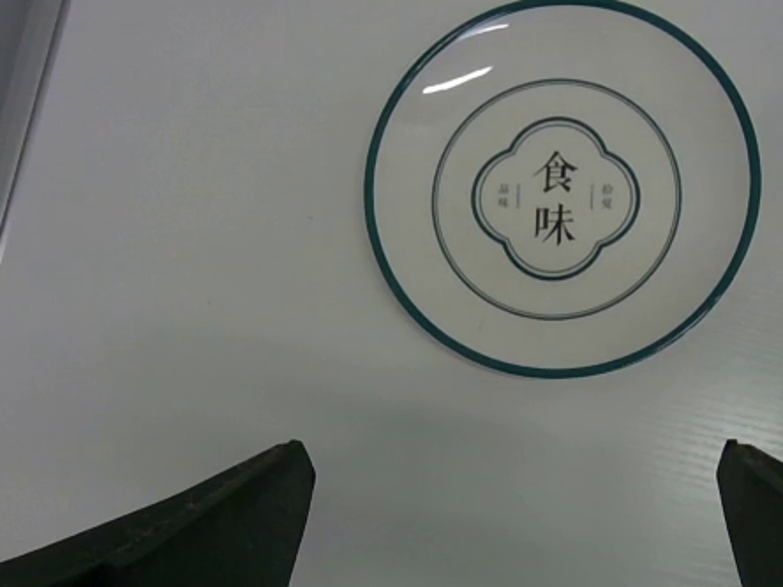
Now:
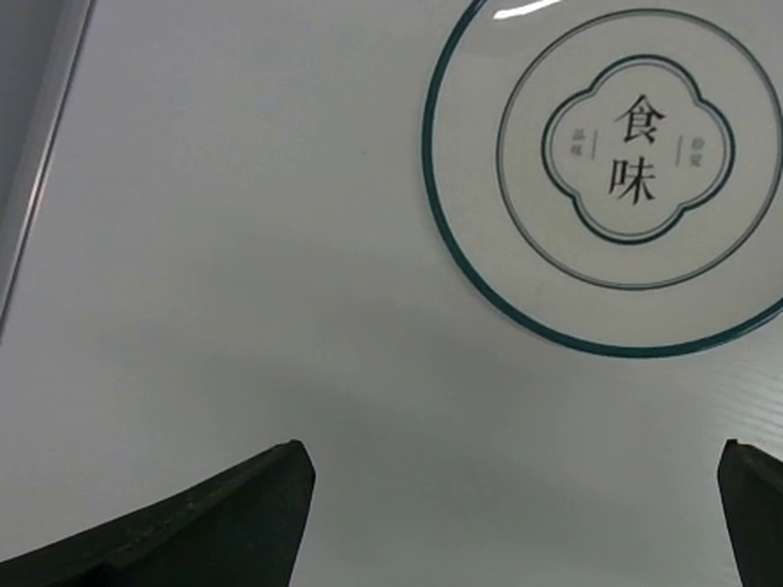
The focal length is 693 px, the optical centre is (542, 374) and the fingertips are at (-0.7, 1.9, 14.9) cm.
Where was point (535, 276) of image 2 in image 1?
[475, 314]
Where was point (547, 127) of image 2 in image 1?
[475, 184]
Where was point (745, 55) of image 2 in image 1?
[640, 114]
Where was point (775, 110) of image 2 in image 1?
[670, 158]
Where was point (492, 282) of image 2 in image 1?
[437, 321]
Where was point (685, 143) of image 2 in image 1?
[596, 190]
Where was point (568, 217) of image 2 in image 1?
[500, 260]
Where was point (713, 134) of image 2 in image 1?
[620, 181]
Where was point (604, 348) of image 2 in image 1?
[540, 371]
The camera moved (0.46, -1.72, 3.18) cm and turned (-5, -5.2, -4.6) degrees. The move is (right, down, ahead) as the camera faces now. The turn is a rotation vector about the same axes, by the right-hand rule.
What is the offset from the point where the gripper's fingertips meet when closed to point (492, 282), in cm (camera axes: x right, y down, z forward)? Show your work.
Same point in image 1: (437, 321)
Lens distortion: small
Corrected for the turn = (437, 321) rotated by (5, 5.2, 4.6) degrees = (507, 255)
Shift in y = 255 - 282 = -27 px
Pixels from centre = 255 - 374 = -119 px
Depth = (focal length · move down - pixels from centre · move ahead) / shift = (693 · (-1.72) - (-119) · 3.18) / (-27) = (-1191.96 - (-378.42)) / (-27) = -813.54 / (-27) = 30.1 cm
Right of the camera = (x - centre x) · depth / focal length = (492 - 542) · 30.1 / 693 = -2.2 cm
Down from the camera = (y - centre y) · depth / focal length = (282 - 374) · 30.1 / 693 = -4.0 cm
From the fingertips = (right, down, depth) - fingertips = (-2.2, -4.0, 30.1) - (-0.7, 1.9, 14.9) = (-1.5, -5.9, 15.2) cm
Would closing now pinch that exact spot? no
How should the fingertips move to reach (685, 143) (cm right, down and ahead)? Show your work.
Same point in image 1: (596, 190)
Lens distortion: small
Corrected for the turn = (596, 190) rotated by (5, 5.2, 4.6) degrees = (680, 129)
Shift in y = 129 - 143 = -14 px
Pixels from centre = 129 - 374 = -245 px
Depth = (focal length · move down - pixels from centre · move ahead) / shift = (693 · (-1.72) - (-245) · 3.18) / (-14) = (-1191.96 - (-779.1)) / (-14) = -412.86 / (-14) = 29.5 cm
Right of the camera = (x - centre x) · depth / focal length = (685 - 542) · 29.5 / 693 = 6.1 cm
Down from the camera = (y - centre y) · depth / focal length = (143 - 374) · 29.5 / 693 = -9.8 cm
From the fingertips = (right, down, depth) - fingertips = (6.1, -9.8, 29.5) - (-0.7, 1.9, 14.9) = (6.8, -11.7, 14.6) cm
Would closing now pinch that exact spot? no
